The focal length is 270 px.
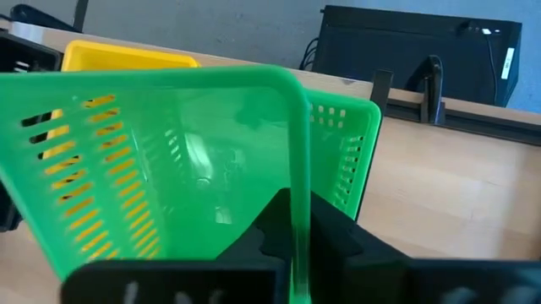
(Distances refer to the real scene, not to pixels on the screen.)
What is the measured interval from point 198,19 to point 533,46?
4.355 ft

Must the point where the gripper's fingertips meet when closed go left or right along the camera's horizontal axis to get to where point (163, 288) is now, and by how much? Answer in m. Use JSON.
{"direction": "left", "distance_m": 0.024}

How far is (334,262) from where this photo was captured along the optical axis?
6.1cm

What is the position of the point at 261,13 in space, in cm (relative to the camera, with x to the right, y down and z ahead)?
(-4.4, -61.0, 121.2)

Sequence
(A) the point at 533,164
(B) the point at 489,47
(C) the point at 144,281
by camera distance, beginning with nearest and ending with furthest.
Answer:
(C) the point at 144,281, (A) the point at 533,164, (B) the point at 489,47

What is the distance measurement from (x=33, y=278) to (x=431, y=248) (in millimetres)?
663

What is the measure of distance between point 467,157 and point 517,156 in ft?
0.16

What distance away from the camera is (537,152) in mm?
297

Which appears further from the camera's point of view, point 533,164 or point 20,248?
point 20,248

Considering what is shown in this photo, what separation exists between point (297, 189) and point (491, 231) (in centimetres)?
36.4

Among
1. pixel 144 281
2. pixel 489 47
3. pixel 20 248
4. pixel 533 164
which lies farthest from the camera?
pixel 489 47

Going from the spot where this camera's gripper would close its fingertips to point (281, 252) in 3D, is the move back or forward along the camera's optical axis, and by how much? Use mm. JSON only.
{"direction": "back", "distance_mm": 53}

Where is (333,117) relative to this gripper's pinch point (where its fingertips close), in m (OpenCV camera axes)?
(0.033, -0.041, 0.080)

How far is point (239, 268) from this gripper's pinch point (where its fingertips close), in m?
0.08

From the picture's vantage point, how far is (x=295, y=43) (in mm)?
1171

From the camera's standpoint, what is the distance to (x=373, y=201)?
0.35 m

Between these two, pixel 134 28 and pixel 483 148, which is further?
pixel 134 28

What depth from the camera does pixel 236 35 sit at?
4.061 feet

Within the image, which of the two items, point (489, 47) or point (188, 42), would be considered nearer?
point (489, 47)

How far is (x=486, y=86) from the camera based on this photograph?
0.60 m

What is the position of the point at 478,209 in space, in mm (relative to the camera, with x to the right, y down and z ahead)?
(249, 71, 324)

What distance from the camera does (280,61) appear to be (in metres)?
1.18

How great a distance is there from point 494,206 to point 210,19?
1296 millimetres

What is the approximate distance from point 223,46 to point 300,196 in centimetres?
129.3

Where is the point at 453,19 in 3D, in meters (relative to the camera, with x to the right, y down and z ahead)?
(0.423, -0.303, 0.625)

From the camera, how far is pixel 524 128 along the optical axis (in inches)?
11.30

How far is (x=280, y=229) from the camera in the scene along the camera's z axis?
0.07m
